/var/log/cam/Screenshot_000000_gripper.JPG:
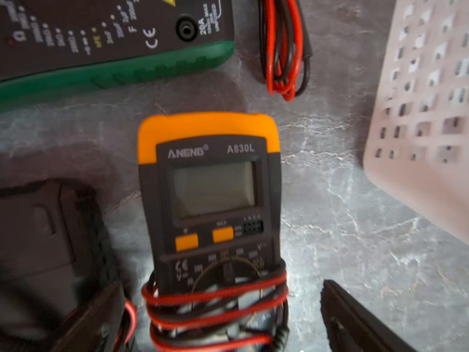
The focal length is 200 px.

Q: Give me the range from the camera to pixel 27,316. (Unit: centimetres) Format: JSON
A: {"result_cm": 8}
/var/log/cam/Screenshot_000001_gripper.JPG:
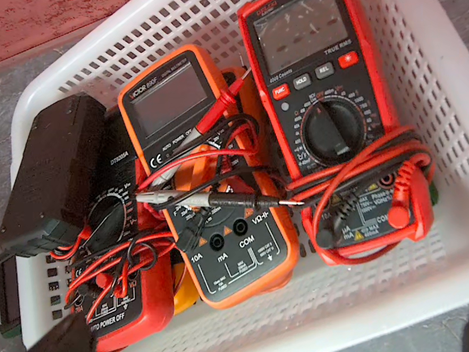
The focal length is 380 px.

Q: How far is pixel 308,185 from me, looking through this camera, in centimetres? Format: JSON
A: {"result_cm": 23}
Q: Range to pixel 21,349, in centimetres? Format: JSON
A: {"result_cm": 49}
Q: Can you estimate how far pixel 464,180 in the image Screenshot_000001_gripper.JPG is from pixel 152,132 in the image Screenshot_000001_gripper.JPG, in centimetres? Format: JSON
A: {"result_cm": 21}
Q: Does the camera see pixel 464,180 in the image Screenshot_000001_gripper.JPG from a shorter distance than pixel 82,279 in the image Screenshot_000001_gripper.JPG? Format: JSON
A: {"result": true}
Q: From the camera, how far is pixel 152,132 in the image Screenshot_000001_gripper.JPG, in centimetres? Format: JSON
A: {"result_cm": 29}
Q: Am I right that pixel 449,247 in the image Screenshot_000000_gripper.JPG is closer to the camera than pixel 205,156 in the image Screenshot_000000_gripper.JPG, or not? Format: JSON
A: {"result": false}
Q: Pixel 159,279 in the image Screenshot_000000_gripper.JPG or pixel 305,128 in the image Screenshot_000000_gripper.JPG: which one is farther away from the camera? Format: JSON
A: {"result": "pixel 305,128 in the image Screenshot_000000_gripper.JPG"}
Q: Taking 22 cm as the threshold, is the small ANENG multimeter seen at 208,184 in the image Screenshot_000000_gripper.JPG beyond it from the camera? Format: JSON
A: {"result": false}
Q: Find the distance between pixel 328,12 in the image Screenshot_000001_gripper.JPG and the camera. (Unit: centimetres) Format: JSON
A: {"result_cm": 23}
